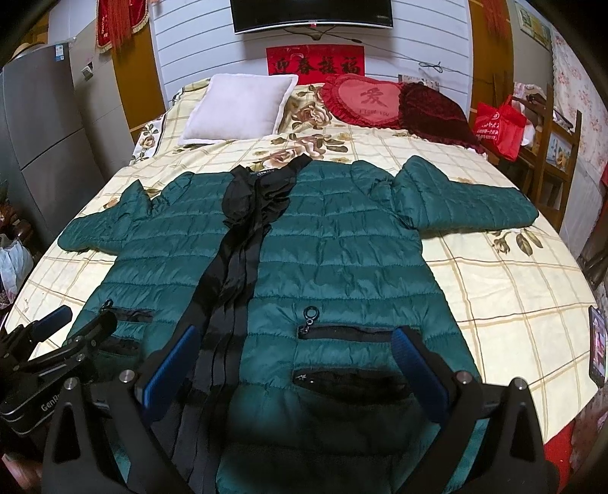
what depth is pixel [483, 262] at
25.2 centimetres.

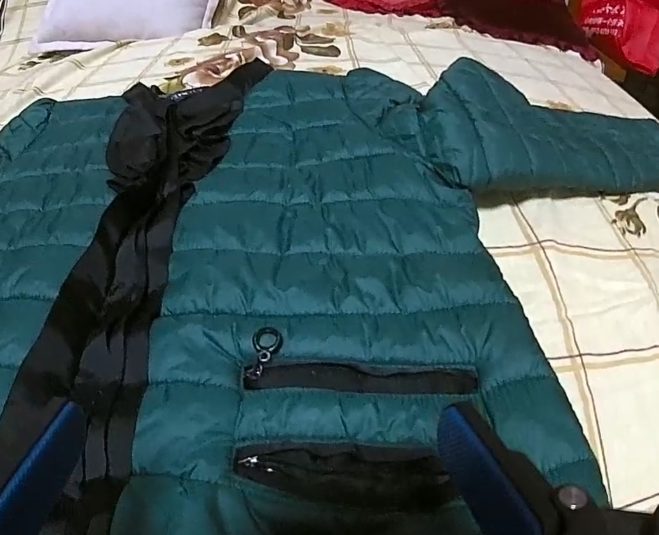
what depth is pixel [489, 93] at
34.1 centimetres.

